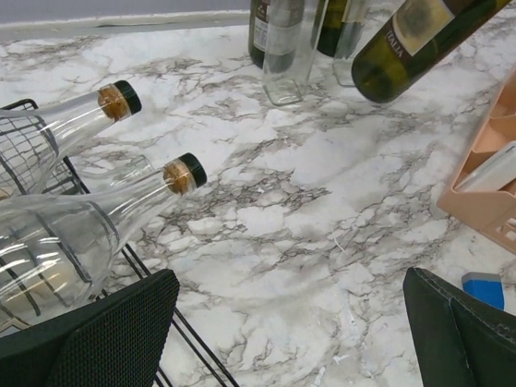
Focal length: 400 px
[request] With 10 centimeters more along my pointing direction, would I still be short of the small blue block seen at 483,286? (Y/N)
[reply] Y
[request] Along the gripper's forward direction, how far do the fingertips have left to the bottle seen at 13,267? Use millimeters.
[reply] roughly 65 millimeters
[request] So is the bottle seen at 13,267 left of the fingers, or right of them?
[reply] left
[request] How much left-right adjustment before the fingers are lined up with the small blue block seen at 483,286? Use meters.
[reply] 0.220 meters to the right
